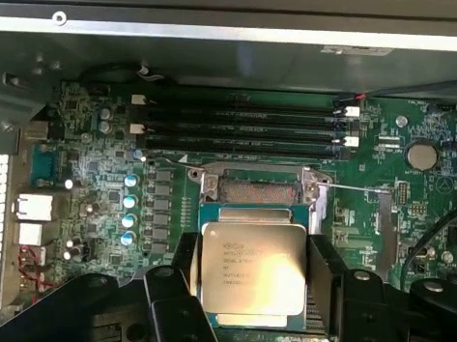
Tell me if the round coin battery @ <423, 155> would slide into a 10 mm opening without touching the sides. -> No
